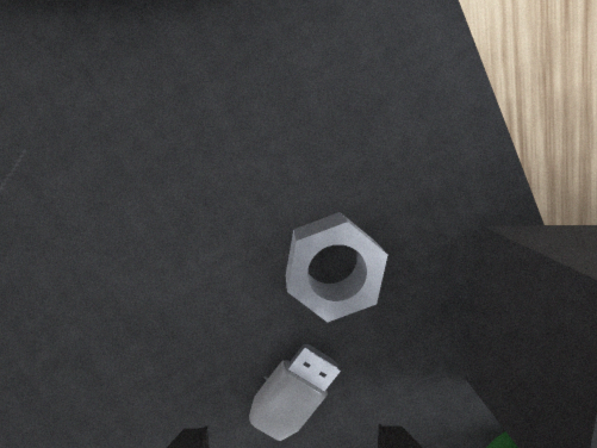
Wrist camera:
[request] distance camera the plug seen at column 292, row 392
[millimetres] A rough figure will do.
[reply] about 130 mm
[request] Measure how far the point at column 350, row 141 and the nut seen at column 342, row 291 are from each other. [millimetres] A rough figure will do.
[reply] about 44 mm
[request] Could you estimate how far the point at column 350, row 141 is from the camera? [millimetres] A rough figure will do.
[reply] about 123 mm
[request] Give me the range from the camera to the nut seen at column 342, row 291. [millimetres] A rough figure will do.
[reply] about 125 mm
[request] Say whether the point at column 143, row 219 sits closer to the lens than the point at column 369, row 422 does. Yes or no?
[reply] yes
[request] How distant is the plug seen at column 292, row 392 from the point at column 375, row 56? [millimetres] A rough figure will do.
[reply] about 102 mm
[request] How far away from the viewer does the point at column 368, row 229 sit? [millimetres] A rough figure will do.
[reply] about 129 mm
